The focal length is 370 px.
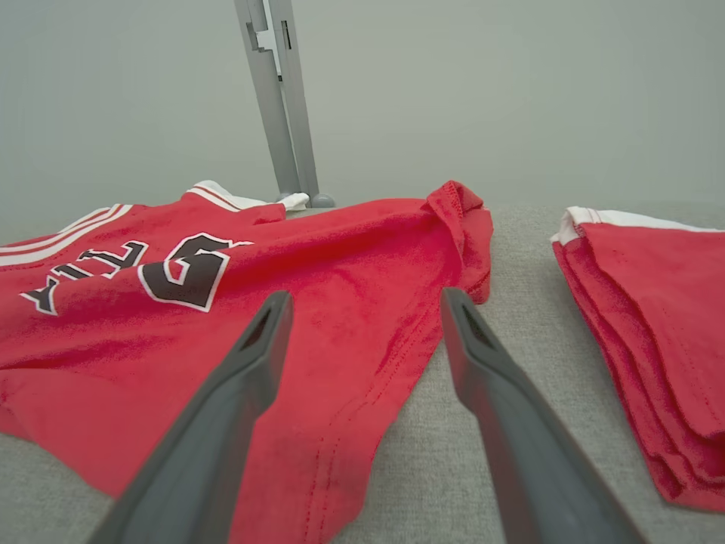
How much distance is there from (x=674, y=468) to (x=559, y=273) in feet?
0.449

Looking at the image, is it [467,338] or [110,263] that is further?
[110,263]

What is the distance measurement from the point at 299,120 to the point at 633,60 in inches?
19.31

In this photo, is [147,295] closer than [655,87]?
Yes

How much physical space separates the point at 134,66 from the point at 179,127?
4.23 inches

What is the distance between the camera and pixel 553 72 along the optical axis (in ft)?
1.734

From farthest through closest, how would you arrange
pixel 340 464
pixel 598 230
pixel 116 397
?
pixel 598 230 > pixel 116 397 > pixel 340 464

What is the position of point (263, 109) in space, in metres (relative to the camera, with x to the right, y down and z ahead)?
(-0.162, -0.265, 0.599)

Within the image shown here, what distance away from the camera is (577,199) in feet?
2.110

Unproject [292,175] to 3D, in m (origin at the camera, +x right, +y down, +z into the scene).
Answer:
(-0.126, -0.173, 0.667)

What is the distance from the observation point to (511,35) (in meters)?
0.505

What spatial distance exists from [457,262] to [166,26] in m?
0.590

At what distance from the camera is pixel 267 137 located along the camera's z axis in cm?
62.7

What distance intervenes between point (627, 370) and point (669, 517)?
2.32 inches

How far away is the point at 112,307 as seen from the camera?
0.709 feet

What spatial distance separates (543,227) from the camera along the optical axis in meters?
0.318

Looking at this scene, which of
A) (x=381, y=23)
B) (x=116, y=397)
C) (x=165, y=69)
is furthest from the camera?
(x=165, y=69)

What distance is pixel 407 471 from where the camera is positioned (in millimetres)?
160

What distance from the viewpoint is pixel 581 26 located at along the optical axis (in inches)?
19.34

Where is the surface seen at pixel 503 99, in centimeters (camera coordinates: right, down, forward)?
(21.0, -25.7, 55.5)

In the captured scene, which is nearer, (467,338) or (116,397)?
(467,338)

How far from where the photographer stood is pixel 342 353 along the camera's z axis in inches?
7.56

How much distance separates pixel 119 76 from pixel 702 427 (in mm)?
786
